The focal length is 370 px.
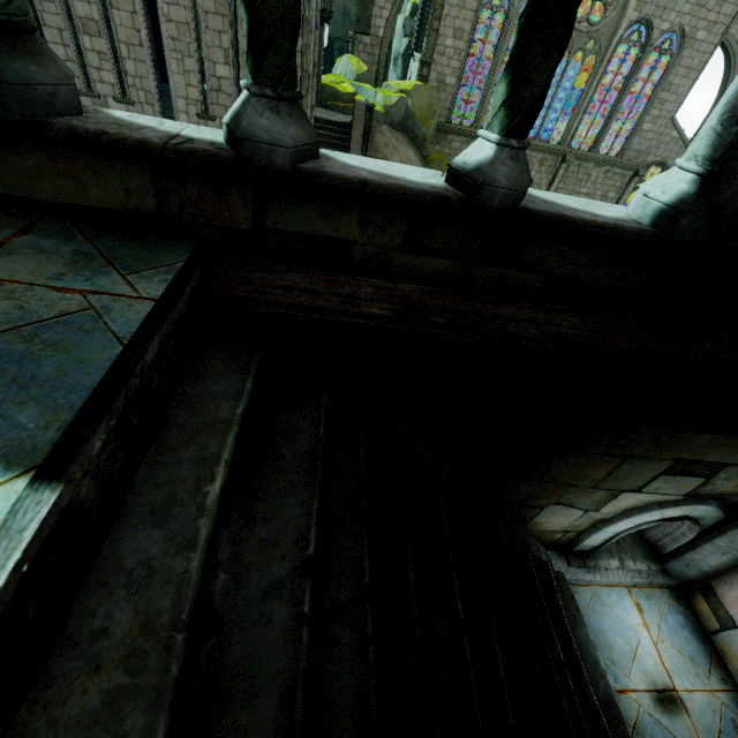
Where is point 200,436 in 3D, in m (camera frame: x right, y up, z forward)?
(-0.58, -0.23, 1.28)

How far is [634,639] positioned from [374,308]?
456cm

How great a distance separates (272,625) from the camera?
112 cm

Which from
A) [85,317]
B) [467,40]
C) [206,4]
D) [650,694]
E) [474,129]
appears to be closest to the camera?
[85,317]

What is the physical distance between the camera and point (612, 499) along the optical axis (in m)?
3.43

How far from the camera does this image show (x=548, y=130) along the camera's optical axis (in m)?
33.3

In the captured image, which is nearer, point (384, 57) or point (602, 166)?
point (384, 57)

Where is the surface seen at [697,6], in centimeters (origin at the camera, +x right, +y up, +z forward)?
(1875, 2073, 2109)

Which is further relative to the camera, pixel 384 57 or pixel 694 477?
pixel 384 57

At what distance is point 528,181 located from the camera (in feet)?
5.31

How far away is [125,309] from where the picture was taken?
125cm

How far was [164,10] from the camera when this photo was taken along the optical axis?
9.72 metres

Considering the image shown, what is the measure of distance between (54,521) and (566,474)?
3.33m

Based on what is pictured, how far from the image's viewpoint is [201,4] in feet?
31.6

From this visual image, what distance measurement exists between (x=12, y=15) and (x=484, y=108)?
95.9 ft

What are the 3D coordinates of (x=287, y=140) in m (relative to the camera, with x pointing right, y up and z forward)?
(-0.31, 0.88, 1.42)

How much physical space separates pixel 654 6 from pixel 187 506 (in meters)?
33.6

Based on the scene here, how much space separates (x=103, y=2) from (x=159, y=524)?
14.7 m

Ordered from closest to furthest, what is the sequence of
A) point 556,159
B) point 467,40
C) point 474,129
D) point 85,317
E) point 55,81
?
point 85,317 < point 55,81 < point 467,40 < point 474,129 < point 556,159

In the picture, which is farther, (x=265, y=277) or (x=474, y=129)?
(x=474, y=129)

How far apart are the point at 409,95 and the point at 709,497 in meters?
24.2

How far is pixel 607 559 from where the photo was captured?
412 cm

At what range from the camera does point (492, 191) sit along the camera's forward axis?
1554mm
